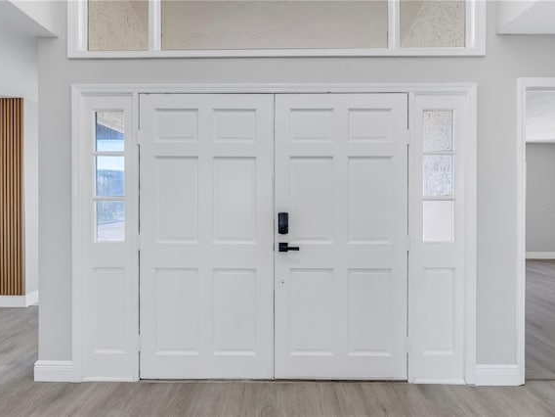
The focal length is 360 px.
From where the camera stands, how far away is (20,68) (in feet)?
10.4

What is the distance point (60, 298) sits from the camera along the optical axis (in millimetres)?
2558

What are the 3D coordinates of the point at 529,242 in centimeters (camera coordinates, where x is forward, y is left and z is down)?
(827, -560, 75)

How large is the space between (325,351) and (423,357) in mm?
687

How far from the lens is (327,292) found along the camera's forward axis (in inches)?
102

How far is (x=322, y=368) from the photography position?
2599 mm

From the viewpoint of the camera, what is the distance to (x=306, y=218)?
2.60 meters

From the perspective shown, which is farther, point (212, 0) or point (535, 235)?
point (535, 235)

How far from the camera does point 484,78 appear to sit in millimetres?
2585

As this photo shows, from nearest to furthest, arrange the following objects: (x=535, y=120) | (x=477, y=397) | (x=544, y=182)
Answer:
(x=477, y=397) → (x=535, y=120) → (x=544, y=182)

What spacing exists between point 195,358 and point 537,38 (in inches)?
130

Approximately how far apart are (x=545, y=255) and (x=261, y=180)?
838 centimetres

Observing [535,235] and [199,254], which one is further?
[535,235]

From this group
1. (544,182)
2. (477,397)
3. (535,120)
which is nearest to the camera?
(477,397)

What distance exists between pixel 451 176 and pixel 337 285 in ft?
3.67

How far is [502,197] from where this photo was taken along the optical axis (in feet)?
8.50

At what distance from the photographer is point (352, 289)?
2.60 metres

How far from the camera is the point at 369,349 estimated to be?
260 cm

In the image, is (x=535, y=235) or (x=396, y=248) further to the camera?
(x=535, y=235)

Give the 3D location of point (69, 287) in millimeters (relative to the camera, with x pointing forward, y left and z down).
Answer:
(2554, 1475, 559)

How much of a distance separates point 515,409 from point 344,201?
167 centimetres

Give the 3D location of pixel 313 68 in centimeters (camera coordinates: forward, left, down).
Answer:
(257, -25, -99)

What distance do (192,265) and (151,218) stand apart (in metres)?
0.44
